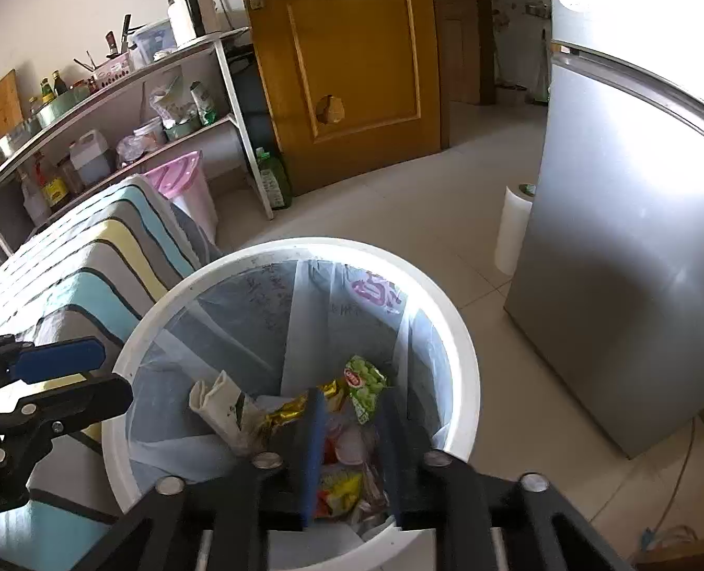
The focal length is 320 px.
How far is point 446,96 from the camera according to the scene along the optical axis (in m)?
1.277

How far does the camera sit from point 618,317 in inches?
15.14

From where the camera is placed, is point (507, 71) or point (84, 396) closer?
point (84, 396)

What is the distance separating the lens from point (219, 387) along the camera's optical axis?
239 mm

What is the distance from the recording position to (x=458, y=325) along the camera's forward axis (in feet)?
0.571

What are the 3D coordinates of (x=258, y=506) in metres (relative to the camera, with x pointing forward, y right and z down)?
(0.057, -0.021, 0.049)

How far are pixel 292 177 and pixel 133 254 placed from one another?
0.998 meters

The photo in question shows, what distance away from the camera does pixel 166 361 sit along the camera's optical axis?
222 mm

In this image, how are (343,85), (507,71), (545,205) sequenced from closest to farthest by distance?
(545,205) < (343,85) < (507,71)

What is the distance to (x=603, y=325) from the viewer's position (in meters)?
0.421

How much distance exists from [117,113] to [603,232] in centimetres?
161.6

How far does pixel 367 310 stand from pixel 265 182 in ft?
3.291

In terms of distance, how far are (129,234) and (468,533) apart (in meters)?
0.400

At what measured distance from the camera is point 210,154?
1.210 metres

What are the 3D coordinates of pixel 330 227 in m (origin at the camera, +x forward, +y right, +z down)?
(1.095, -0.075, -0.199)

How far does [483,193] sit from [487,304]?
60.7 centimetres

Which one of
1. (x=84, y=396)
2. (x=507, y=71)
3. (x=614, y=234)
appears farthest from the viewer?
(x=507, y=71)

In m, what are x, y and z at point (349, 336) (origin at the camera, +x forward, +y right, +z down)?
(0.281, -0.002, 0.045)

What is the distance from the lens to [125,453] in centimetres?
14.2

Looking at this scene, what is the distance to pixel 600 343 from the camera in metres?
0.436

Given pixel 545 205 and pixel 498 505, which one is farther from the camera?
pixel 545 205

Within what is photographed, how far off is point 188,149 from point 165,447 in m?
1.289

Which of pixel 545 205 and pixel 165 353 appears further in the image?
pixel 545 205
